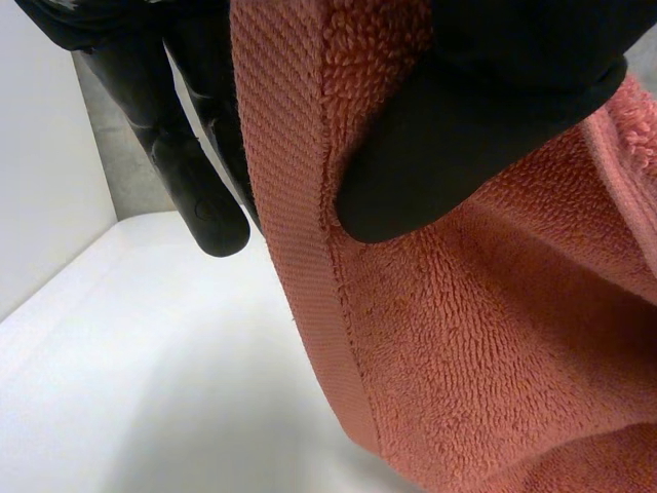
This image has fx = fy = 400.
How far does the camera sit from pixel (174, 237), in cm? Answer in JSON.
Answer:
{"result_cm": 55.5}
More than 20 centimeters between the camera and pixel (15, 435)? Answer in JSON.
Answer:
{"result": true}
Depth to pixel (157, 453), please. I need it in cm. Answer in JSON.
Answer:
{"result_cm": 22.8}
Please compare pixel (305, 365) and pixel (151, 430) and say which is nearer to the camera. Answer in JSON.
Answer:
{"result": "pixel (151, 430)"}
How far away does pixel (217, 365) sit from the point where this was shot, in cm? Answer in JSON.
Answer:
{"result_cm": 29.8}
